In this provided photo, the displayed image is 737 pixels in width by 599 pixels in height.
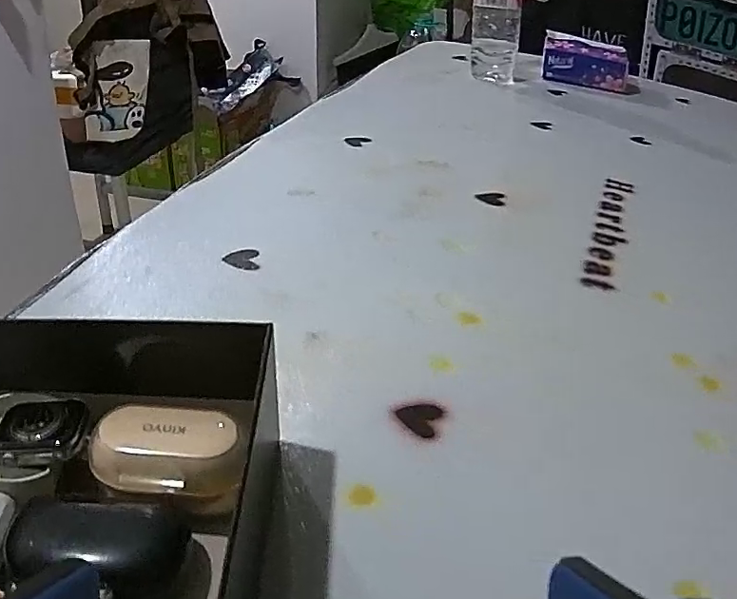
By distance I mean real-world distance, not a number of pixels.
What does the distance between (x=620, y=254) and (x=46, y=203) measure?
1207 mm

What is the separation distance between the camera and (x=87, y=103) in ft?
4.616

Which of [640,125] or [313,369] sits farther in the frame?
[640,125]

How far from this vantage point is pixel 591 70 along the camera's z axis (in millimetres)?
903

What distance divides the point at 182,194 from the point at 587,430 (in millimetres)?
387

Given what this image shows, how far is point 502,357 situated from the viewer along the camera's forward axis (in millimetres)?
402

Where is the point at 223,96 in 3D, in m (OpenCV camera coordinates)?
(-0.420, -0.611, 2.024)

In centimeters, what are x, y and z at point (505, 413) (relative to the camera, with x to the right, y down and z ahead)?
(7.1, 5.8, 36.1)

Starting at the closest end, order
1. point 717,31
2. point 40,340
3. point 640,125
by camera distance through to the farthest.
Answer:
point 40,340 < point 640,125 < point 717,31

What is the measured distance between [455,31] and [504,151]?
154.6 centimetres

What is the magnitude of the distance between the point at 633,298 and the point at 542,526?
0.732ft

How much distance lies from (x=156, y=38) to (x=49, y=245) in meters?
0.522

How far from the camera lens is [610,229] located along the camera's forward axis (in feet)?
1.807

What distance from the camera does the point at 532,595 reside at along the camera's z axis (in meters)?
0.266

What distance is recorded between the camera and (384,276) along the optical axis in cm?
47.3

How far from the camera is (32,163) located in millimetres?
1292

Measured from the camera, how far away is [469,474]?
0.324 meters

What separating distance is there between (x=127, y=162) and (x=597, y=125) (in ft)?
3.576

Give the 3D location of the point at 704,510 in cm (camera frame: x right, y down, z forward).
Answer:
(16.4, 9.7, 30.6)

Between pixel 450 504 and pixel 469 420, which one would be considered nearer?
pixel 450 504

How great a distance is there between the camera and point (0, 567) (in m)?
0.248

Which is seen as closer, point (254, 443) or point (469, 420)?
point (254, 443)

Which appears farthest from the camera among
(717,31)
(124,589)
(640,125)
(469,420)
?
(717,31)
